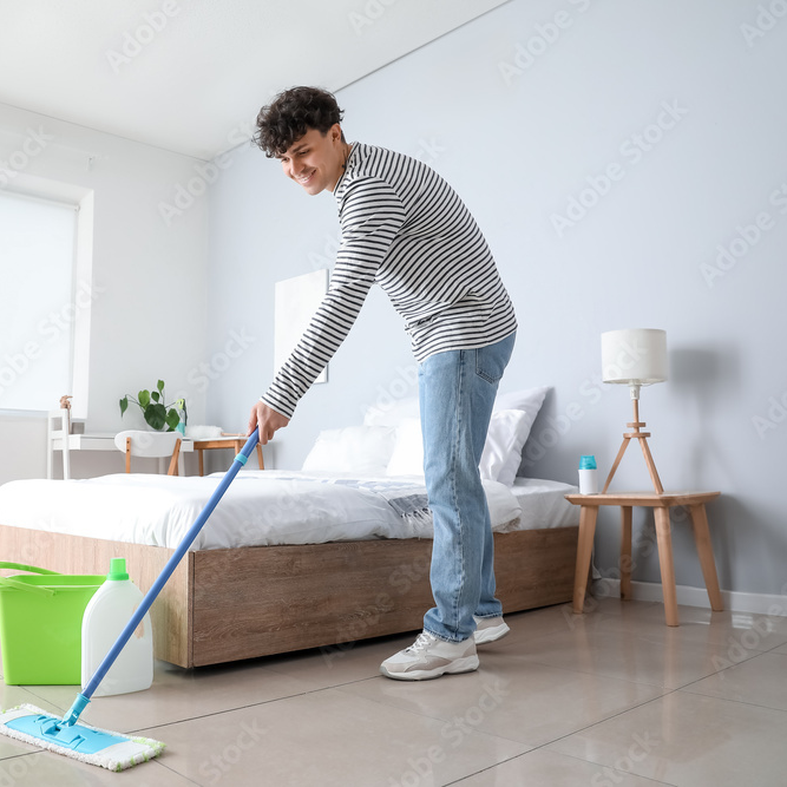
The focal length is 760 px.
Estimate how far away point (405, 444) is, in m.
3.121
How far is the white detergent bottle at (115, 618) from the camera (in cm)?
166.2
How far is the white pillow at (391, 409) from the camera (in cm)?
367.0
